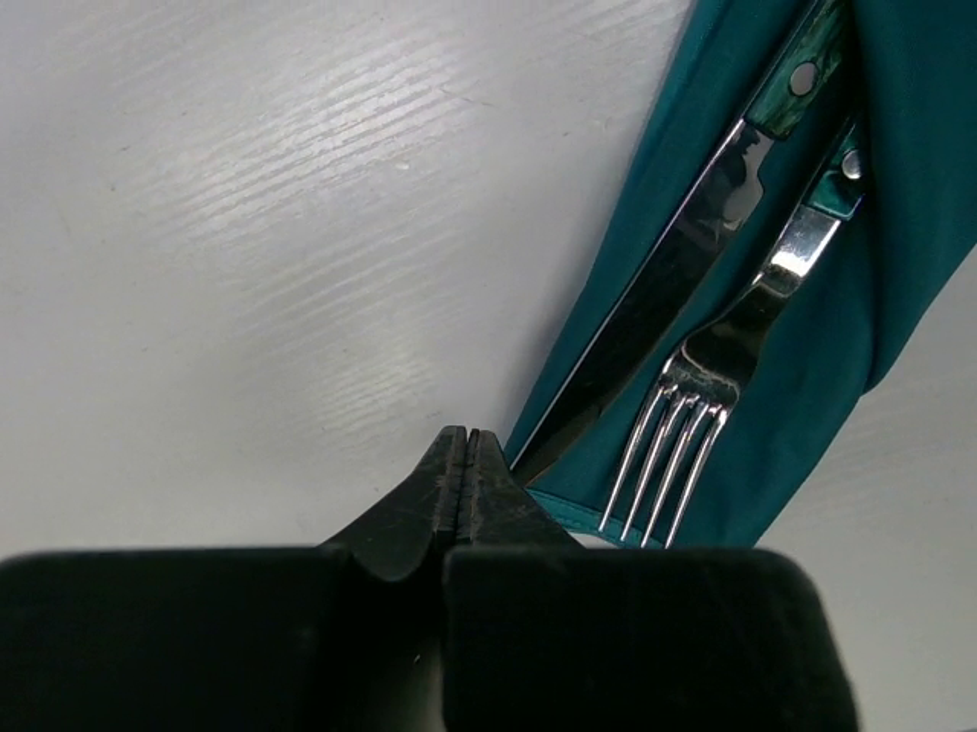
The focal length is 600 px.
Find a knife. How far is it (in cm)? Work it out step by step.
Pixel: (713, 212)
Edge pixels: (664, 229), (715, 262)
Size in pixels = √((715 − 664)² + (262 − 229)²) = 61 px
Physical size ≈ 1.5 cm
Distance from the camera = focal length × physical size / size in pixels = 600 × 1.5 / 61 = 14.8 cm
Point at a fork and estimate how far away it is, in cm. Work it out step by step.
Pixel: (696, 389)
Edge pixels: (621, 539), (852, 119)
Size in pixels = √((852 − 621)² + (539 − 119)²) = 479 px
Physical size ≈ 12.3 cm
Distance from the camera = focal length × physical size / size in pixels = 600 × 12.3 / 479 = 15.4 cm
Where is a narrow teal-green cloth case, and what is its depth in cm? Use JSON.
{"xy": [852, 316], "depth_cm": 14.6}
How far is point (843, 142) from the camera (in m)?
0.129
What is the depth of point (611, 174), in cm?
15.0
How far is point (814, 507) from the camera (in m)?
0.192
